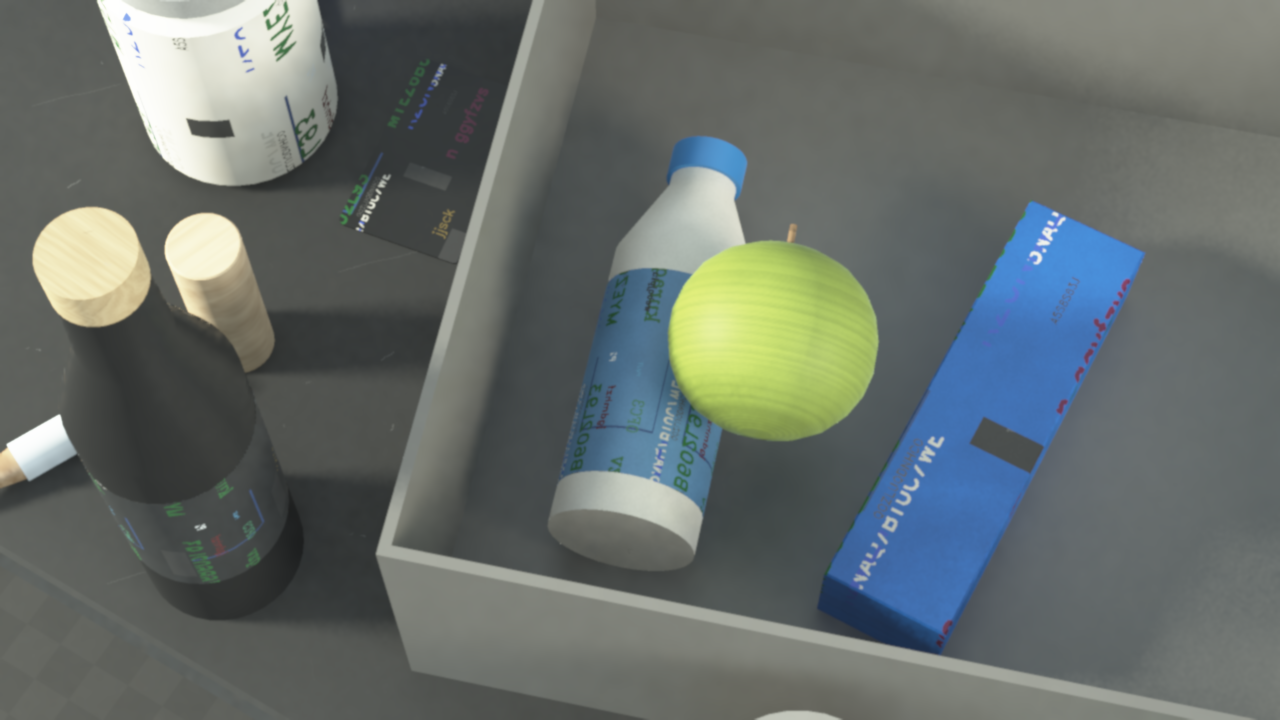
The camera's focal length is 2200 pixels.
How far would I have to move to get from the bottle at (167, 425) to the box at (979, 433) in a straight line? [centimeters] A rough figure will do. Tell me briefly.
About 30 centimeters apart.
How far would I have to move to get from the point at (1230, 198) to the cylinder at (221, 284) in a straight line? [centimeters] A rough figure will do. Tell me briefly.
About 41 centimeters apart.
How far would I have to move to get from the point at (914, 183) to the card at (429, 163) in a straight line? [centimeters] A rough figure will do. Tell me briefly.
About 20 centimeters apart.
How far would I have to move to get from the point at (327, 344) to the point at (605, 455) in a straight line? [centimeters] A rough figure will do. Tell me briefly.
About 14 centimeters apart.
